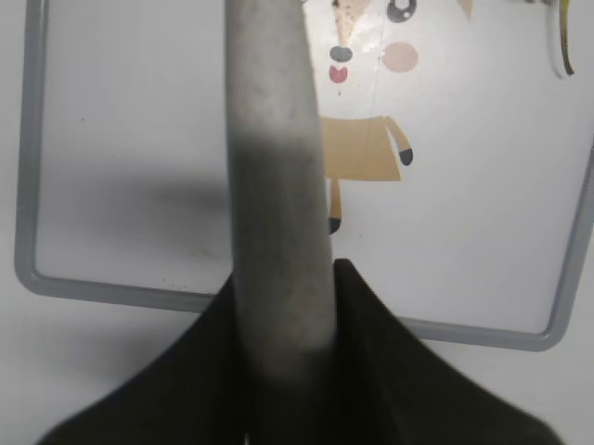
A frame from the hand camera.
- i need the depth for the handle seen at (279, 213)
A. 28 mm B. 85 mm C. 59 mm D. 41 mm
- B
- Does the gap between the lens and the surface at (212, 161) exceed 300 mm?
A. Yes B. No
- B
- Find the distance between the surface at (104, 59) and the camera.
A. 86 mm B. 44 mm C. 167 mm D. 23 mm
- C
